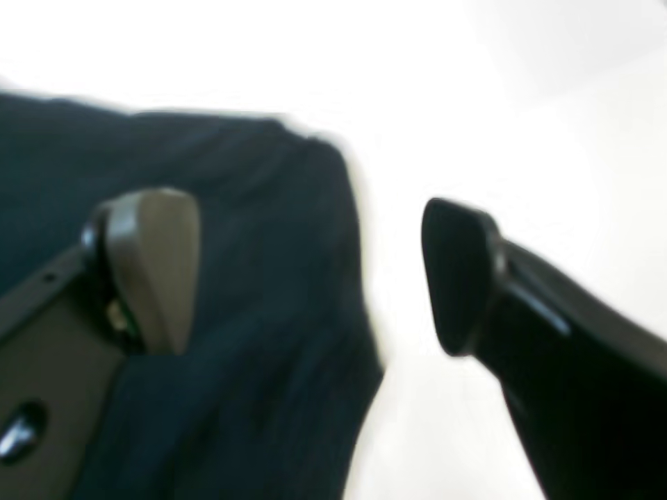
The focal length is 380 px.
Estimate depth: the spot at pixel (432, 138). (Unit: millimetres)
219 mm.

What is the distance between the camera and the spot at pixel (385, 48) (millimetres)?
241 mm.

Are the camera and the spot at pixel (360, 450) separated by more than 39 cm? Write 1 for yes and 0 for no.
0

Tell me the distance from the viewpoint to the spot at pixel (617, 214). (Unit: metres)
0.203 m.

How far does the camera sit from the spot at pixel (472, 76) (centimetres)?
23.2 cm.

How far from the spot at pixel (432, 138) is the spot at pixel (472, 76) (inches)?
2.0 in.

